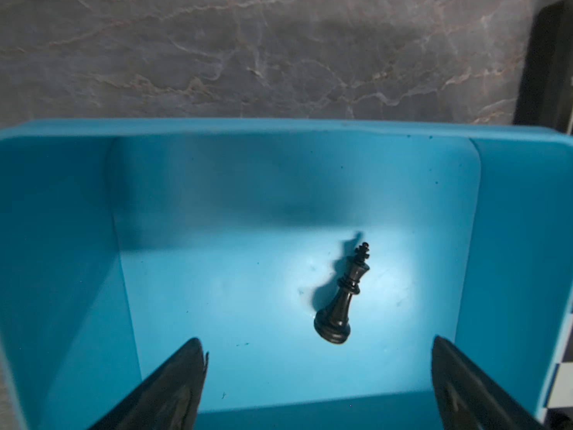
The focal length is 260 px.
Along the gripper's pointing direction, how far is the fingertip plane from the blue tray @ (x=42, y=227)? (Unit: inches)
0.5 in

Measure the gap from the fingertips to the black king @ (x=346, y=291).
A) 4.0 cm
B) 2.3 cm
A)

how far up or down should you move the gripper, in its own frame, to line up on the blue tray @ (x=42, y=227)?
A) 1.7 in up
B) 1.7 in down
A)

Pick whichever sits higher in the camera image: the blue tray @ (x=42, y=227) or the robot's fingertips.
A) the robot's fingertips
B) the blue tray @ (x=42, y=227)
B)

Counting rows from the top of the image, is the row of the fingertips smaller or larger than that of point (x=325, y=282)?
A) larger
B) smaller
A)

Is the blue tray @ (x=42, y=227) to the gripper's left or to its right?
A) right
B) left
B)

